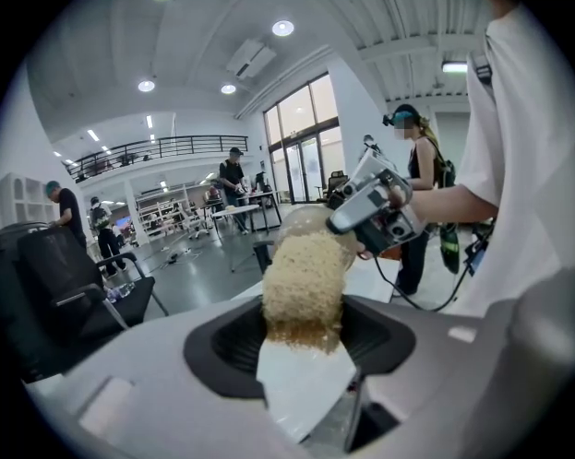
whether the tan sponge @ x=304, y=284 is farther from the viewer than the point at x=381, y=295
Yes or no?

no

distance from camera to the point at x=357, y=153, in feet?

9.5

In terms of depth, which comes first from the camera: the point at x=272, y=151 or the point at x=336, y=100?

point at x=336, y=100

